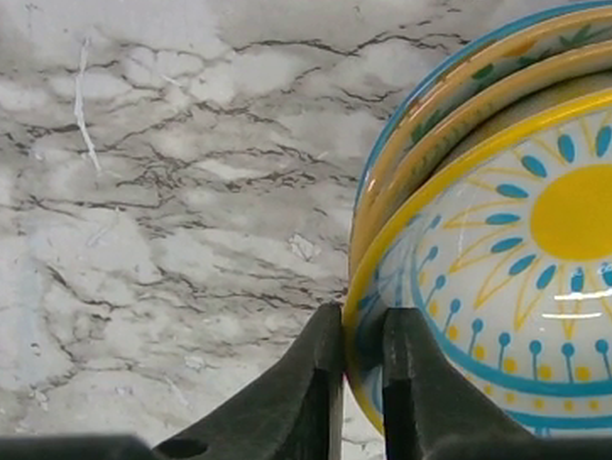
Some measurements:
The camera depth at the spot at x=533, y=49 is 124 mm.
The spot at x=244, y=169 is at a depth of 225 mm.
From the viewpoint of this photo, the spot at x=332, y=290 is 243 mm away.
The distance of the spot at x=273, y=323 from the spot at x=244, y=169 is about 62 mm.
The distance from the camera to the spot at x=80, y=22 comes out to 209 mm.
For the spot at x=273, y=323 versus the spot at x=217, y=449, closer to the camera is the spot at x=217, y=449.
